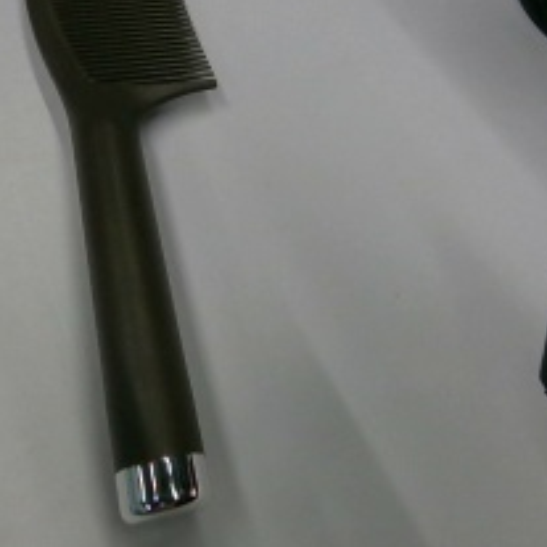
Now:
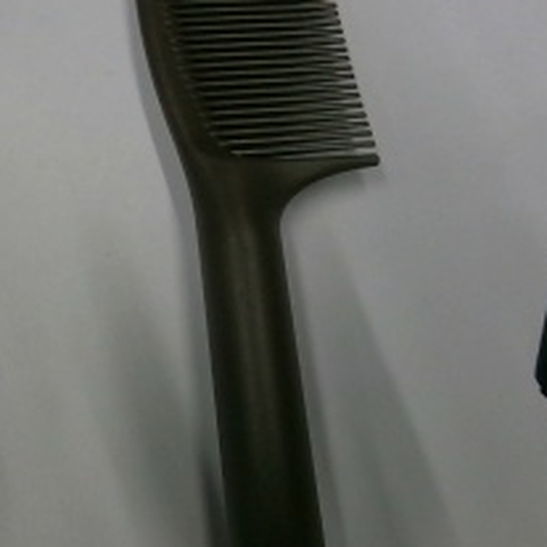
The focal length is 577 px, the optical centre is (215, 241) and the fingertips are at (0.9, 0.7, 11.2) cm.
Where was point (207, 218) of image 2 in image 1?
[81, 136]
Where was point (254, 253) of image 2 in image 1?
[116, 153]
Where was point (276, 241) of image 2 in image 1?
[134, 144]
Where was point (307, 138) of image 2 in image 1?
[158, 69]
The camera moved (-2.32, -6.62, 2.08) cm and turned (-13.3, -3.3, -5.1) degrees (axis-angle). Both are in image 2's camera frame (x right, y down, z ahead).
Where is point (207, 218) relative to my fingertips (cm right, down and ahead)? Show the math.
In image 1: (81, 136)
Lens distortion: small
With the camera's turn undone = (81, 136) rotated by (13.3, 3.3, 5.1) degrees = (124, -20)
Shift in y = -20 − 218 = -238 px
Pixels from centre = -20 − 241 = -261 px
Depth = (focal length × move down − pixels from centre × move ahead) ÷ shift = (577 × (-6.62) − (-261) × 2.08) ÷ (-238) = (-3819.74 − (-542.88)) ÷ (-238) = -3276.86 ÷ (-238) = 13.8 cm
Right of the camera = (x − centre x) × depth ÷ focal length = (207 − 215) × 13.8 ÷ 577 = -0.2 cm
Down from the camera = (y − centre y) × depth ÷ focal length = (218 − 241) × 13.8 ÷ 577 = -0.6 cm
From the fingertips = (right, down, depth) − fingertips = (-0.2, -0.6, 13.8) − (0.9, 0.7, 11.2) = (-1.1, -1.3, 2.6) cm
Between the fingers? no
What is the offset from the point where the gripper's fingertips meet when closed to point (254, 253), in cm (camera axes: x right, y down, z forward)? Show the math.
In image 1: (116, 153)
Lens distortion: small
With the camera's turn undone = (116, 153) rotated by (13.3, 3.3, 5.1) degrees = (159, 2)
Shift in y = 2 − 253 = -251 px
Pixels from centre = 2 − 241 = -239 px
Depth = (focal length × move down − pixels from centre × move ahead) ÷ shift = (577 × (-6.62) − (-239) × 2.08) ÷ (-251) = (-3819.74 − (-497.12)) ÷ (-251) = -3322.62 ÷ (-251) = 13.2 cm
Right of the camera = (x − centre x) × depth ÷ focal length = (254 − 215) × 13.2 ÷ 577 = 0.9 cm
Down from the camera = (y − centre y) × depth ÷ focal length = (253 − 241) × 13.2 ÷ 577 = 0.3 cm
From the fingertips = (right, down, depth) − fingertips = (0.9, 0.3, 13.2) − (0.9, 0.7, 11.2) = (0.0, -0.4, 2.0) cm
Between the fingers? no
